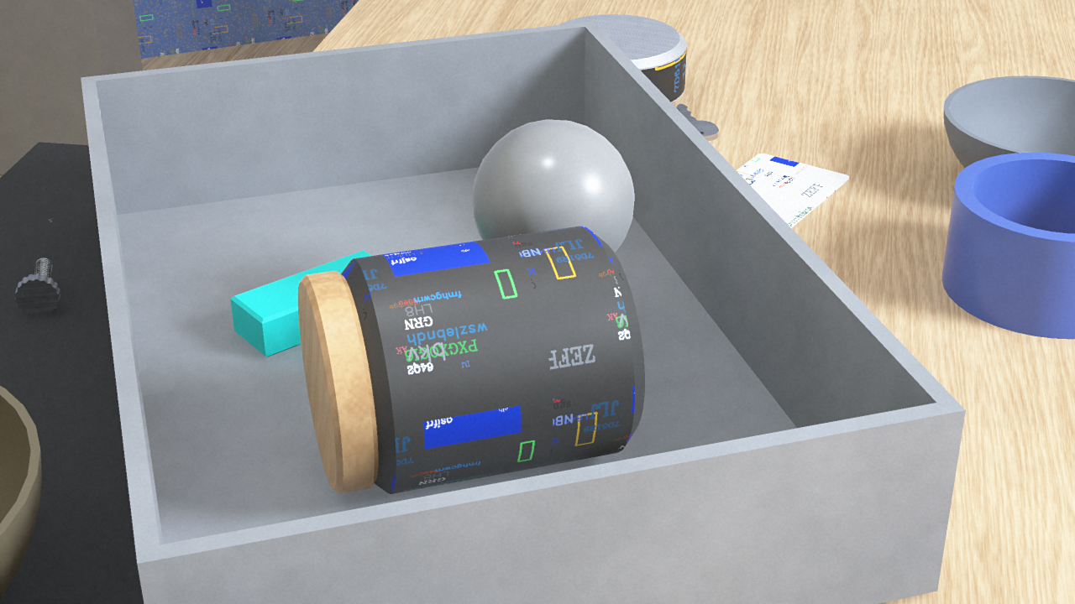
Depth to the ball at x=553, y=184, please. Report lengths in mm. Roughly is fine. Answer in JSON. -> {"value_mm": 610}
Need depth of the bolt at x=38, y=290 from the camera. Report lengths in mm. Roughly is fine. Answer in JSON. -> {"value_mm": 698}
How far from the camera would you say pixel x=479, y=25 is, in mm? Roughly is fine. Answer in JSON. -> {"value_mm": 1034}
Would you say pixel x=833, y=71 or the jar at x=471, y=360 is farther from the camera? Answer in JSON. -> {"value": "pixel x=833, y=71"}
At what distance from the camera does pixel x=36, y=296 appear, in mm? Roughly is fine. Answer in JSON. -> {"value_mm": 699}
